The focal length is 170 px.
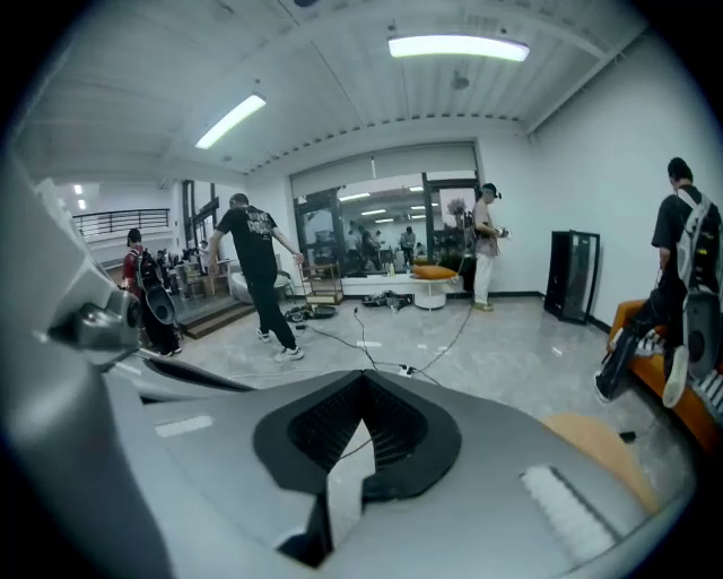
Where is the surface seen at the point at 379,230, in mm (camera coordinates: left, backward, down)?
(-252, -2800, -909)

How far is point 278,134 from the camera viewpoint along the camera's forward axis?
1.858m

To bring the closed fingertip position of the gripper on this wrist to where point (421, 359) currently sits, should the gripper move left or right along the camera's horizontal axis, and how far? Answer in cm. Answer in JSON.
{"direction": "right", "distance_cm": 46.7}

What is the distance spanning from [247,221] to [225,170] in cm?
278.8

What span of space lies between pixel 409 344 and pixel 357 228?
2.144 meters

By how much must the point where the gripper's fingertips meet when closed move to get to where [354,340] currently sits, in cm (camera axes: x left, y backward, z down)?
(9.2, -151.8, 51.5)

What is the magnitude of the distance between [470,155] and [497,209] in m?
0.981

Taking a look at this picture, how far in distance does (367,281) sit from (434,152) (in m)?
2.380

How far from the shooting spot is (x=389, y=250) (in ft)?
9.315

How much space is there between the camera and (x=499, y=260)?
213.4 cm

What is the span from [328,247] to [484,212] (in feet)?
8.400

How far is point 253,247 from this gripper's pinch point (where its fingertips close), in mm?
1287

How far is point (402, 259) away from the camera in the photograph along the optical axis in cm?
280.9

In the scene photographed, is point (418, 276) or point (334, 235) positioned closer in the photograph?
point (418, 276)

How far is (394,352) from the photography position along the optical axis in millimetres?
1382

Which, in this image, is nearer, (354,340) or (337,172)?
(354,340)

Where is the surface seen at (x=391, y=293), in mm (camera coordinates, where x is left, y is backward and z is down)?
(-427, -2624, 154)

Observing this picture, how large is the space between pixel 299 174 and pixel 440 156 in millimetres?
2532

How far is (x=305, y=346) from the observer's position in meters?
1.575

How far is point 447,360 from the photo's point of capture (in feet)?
3.857

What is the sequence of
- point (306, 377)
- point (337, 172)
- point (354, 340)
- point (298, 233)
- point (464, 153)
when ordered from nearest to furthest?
point (306, 377)
point (354, 340)
point (464, 153)
point (337, 172)
point (298, 233)

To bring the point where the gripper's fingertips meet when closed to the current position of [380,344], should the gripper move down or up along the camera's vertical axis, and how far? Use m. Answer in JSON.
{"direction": "down", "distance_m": 0.515}

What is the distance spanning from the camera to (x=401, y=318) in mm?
2023

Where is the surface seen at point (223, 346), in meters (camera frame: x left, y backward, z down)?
(1.630, -1.560, 0.729)

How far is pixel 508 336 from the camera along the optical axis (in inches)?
50.60

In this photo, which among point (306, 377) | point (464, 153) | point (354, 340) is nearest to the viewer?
point (306, 377)

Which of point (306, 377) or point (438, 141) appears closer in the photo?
point (306, 377)
